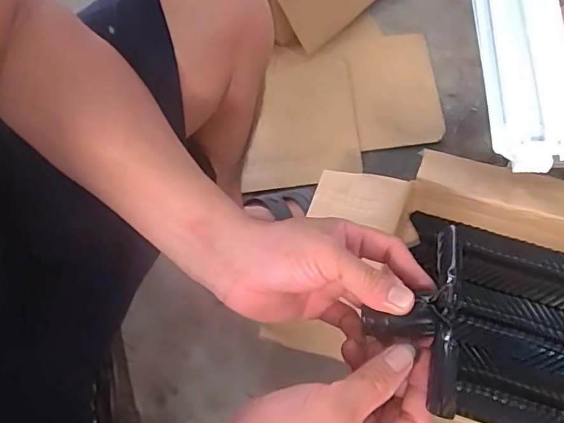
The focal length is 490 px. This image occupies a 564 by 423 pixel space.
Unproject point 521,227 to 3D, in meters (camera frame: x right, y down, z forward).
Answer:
(0.356, 0.024, 0.688)

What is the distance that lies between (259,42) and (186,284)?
18.55 inches

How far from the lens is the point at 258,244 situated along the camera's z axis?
33.8cm

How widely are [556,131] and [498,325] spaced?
28.4cm

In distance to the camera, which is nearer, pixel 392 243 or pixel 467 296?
pixel 392 243

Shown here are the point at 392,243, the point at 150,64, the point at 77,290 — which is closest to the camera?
the point at 392,243

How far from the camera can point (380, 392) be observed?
12.19 inches

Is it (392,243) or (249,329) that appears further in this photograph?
(249,329)

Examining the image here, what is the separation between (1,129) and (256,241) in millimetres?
303

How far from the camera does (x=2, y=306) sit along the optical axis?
45.9cm

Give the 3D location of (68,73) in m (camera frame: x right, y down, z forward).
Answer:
(-0.151, -0.100, 0.382)

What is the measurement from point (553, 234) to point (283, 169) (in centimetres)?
45.7

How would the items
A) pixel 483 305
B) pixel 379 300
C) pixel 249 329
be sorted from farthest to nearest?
pixel 249 329, pixel 483 305, pixel 379 300

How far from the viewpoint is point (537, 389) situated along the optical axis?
639 millimetres

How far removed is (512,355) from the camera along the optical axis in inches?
25.80

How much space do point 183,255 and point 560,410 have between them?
0.56 metres

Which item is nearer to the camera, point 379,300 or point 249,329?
point 379,300

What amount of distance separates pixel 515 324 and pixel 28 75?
2.116 feet

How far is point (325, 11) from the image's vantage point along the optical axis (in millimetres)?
957

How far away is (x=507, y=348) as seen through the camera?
0.66 metres

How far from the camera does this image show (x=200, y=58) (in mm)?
442

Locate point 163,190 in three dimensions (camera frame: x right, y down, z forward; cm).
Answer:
(-8.0, -1.6, 36.4)

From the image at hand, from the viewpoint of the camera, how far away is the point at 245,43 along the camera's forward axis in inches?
18.21
